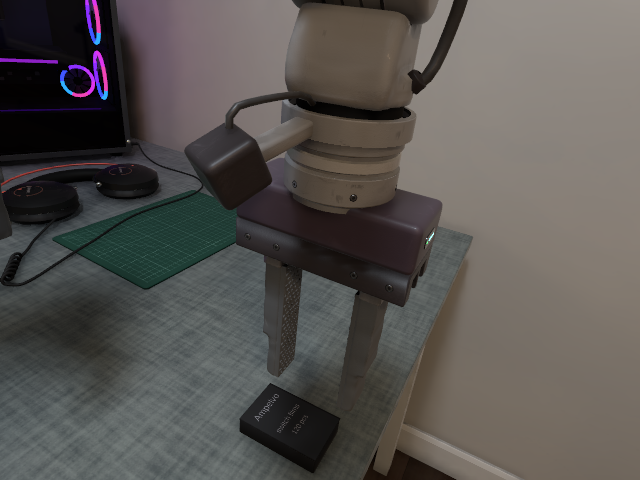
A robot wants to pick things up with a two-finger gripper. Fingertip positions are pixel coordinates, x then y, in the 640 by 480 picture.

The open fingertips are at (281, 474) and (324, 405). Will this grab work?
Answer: Yes

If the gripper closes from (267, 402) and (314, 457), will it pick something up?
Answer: No

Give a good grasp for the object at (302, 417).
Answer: [[253, 457], [317, 403]]

